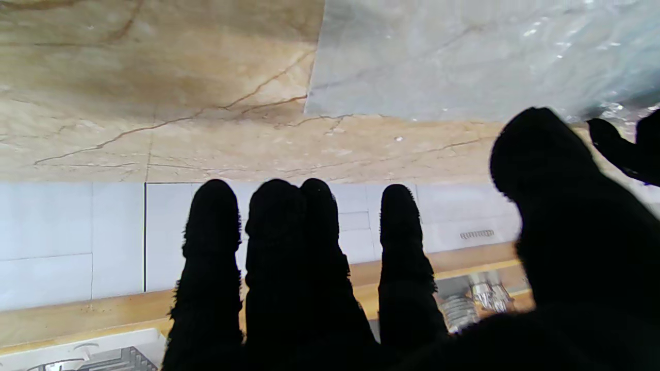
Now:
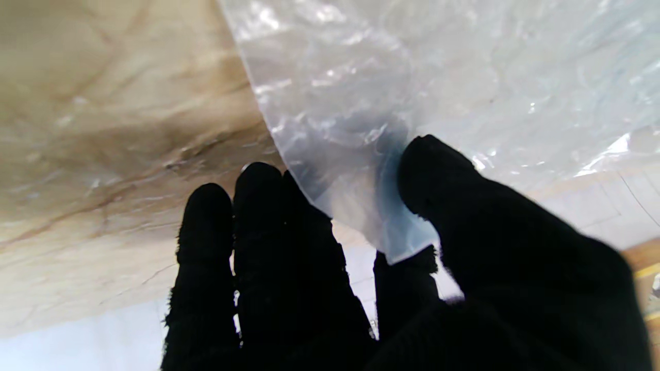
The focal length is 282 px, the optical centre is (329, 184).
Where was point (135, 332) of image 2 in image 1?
[63, 211]
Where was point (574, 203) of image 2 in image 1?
[491, 197]
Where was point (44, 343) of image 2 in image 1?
out of view
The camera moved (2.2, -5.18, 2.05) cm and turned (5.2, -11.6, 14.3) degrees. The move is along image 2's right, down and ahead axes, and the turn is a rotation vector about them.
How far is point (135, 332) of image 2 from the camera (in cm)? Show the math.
In image 1: (63, 211)
Lens distortion: small
With the camera's turn undone = (63, 211) rotated by (-5.2, 11.6, -14.3) degrees = (165, 282)
Parallax in y = 282 - 332 = -50 px
Pixels from centre = 282 - 184 = 98 px
Depth = (focal length * move down - pixels from centre * move ahead) / parallax = (282 * (-5.18) - 98 * 2.05) / (-50) = (-1460.76 - 200.9) / (-50) = -1661.66 / (-50) = 33.2 cm
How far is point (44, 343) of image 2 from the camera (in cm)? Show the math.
In image 1: out of view, so can't triangulate
Estimated depth: about 30.8 cm
